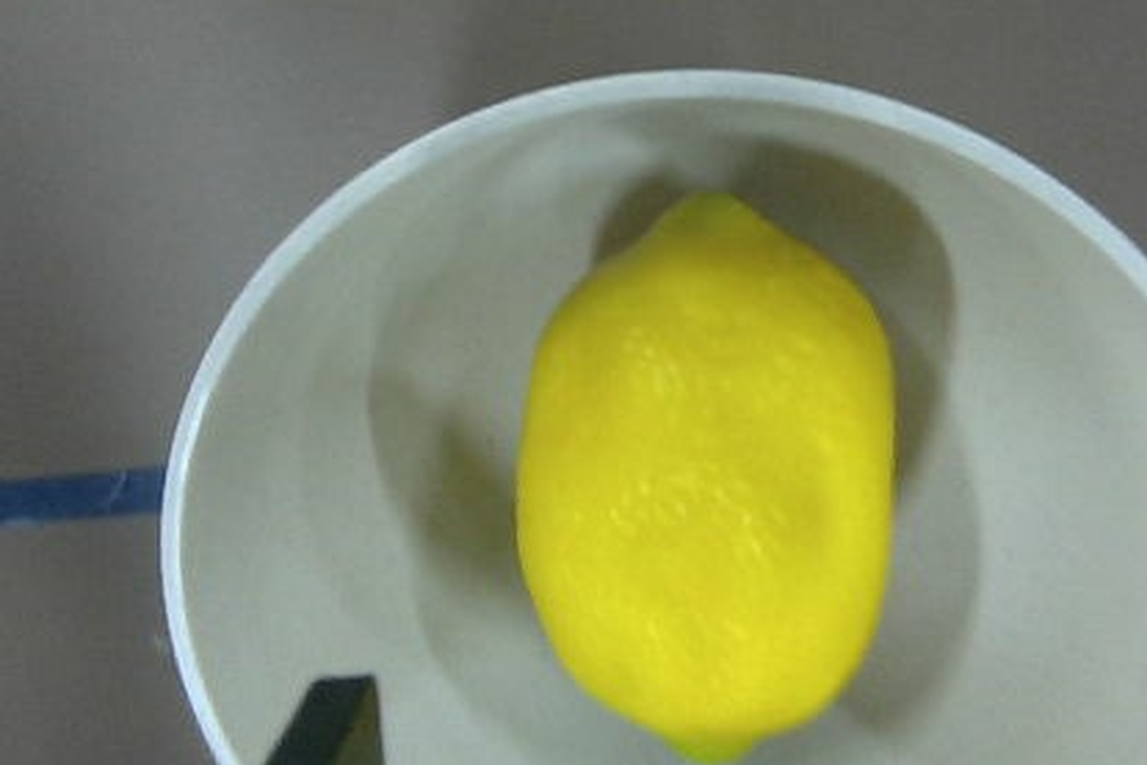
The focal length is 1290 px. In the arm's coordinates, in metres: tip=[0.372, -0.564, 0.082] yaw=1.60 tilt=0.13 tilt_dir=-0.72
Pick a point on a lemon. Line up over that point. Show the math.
Lemon: pixel (703, 465)
Going straight down, the gripper lands at: (766, 602)
Gap right in the image: about -0.008 m
Gap up in the image: about 0.020 m
Image right, in the arm's axes = (cos(yaw), sin(yaw)) = (cos(1.60), sin(1.60)) = (-0.029, 1.000)
Image up, in the arm's axes = (-sin(yaw), cos(yaw)) = (-1.000, -0.029)
Move = gap right * image right + gap up * image up = -0.008 * (-0.029, 1.000) + 0.020 * (-1.000, -0.029) = (-0.020, -0.009) m
New position = tip + move = (0.372, -0.564) + (-0.020, -0.009) = (0.352, -0.573) m
Distance to move = sqrt((-0.020)^2 + (-0.009)^2) = 0.022 m
Lined up before moving (within 0.02 m)? 0.022 >= 0.02, so no
